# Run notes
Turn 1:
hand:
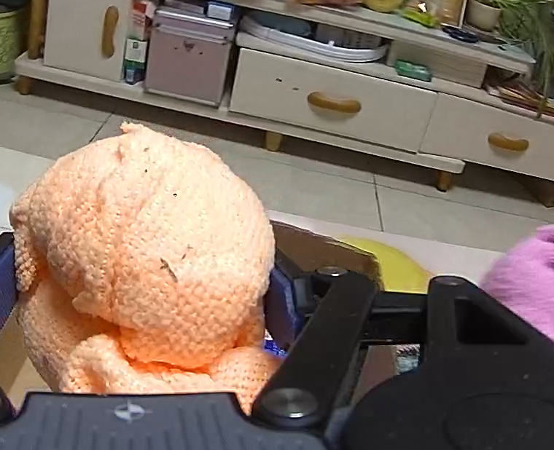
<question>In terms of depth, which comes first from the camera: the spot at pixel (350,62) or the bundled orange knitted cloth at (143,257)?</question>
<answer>the bundled orange knitted cloth at (143,257)</answer>
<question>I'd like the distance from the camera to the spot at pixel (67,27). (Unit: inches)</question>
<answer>Around 44.9 in.</answer>
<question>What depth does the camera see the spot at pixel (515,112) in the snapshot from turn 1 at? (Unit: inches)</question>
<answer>Roughly 48.5 in from the viewpoint.</answer>
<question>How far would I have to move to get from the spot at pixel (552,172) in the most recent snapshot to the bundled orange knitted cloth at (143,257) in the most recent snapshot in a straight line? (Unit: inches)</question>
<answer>They're about 56.9 in apart.</answer>
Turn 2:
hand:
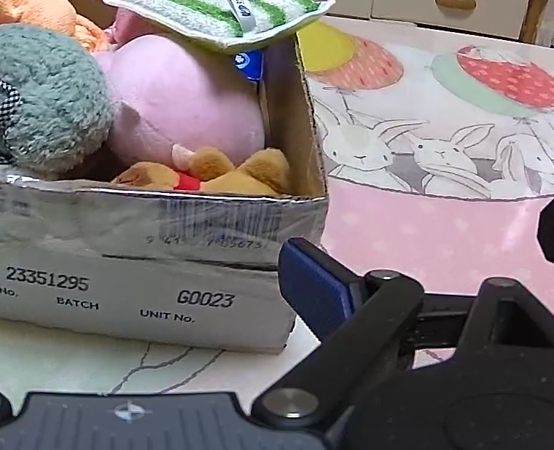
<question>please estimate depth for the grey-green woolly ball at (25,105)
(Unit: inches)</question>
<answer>Somewhere near 7.1 in.</answer>
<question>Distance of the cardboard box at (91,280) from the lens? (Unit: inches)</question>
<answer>The camera is 6.9 in from the cardboard box at (91,280).</answer>
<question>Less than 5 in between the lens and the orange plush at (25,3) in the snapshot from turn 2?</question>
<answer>no</answer>
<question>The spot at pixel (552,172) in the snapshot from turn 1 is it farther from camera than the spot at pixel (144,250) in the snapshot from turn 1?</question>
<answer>yes</answer>
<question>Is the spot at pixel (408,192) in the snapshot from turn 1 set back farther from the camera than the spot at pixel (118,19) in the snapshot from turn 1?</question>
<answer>yes</answer>
